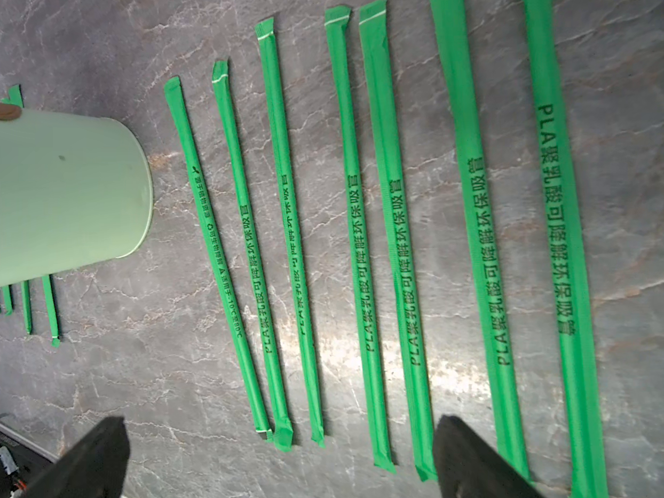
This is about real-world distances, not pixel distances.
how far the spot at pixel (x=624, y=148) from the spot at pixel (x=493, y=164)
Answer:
About 44 mm
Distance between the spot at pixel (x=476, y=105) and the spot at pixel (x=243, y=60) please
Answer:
About 130 mm
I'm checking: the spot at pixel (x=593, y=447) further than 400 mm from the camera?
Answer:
No
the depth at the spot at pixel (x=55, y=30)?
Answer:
About 260 mm
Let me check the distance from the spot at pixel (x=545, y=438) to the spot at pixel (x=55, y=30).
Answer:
About 417 mm
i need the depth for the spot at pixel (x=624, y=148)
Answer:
About 157 mm
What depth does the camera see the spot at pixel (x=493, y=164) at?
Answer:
About 172 mm
